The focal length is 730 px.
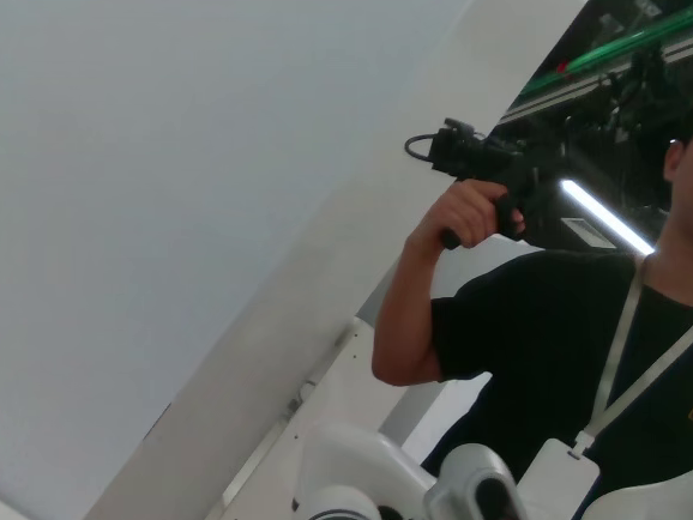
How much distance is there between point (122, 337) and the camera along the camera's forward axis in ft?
2.14

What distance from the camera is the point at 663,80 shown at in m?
1.31

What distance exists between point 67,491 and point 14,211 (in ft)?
0.83

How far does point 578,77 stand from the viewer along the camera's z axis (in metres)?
5.55

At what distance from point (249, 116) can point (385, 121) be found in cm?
13.0

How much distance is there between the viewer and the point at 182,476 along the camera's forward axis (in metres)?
1.40

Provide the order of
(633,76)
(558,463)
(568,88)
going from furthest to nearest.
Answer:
(568,88), (633,76), (558,463)

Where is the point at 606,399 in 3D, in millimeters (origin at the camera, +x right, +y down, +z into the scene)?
(303, 164, 867)

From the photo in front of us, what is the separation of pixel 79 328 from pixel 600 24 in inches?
194.22

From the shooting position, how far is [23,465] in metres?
0.64

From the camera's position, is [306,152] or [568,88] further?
[568,88]

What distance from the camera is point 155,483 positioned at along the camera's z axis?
53.59 inches

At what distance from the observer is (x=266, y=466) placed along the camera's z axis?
1.50m

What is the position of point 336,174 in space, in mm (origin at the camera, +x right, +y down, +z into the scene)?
(-10, -82, 693)

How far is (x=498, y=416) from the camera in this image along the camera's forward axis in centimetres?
94.0

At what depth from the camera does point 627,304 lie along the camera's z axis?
922 mm

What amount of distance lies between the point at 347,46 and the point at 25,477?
0.49 m

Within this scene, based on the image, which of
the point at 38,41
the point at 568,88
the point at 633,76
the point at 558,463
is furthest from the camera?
the point at 568,88

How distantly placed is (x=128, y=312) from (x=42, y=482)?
166mm

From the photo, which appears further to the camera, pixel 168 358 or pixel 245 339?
pixel 245 339

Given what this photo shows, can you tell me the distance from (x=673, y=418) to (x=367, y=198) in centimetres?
79.1

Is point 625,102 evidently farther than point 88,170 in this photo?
Yes

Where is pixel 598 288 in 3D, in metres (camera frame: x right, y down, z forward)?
(0.322, 0.036, 0.947)
